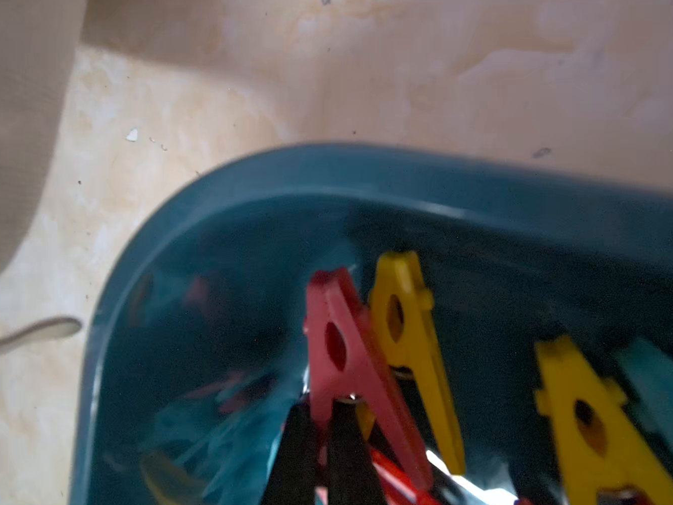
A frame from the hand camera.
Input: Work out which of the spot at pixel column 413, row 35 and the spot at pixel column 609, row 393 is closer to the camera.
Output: Looks like the spot at pixel column 609, row 393.
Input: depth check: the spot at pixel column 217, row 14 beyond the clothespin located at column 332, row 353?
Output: yes
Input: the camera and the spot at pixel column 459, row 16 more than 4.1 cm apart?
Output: yes
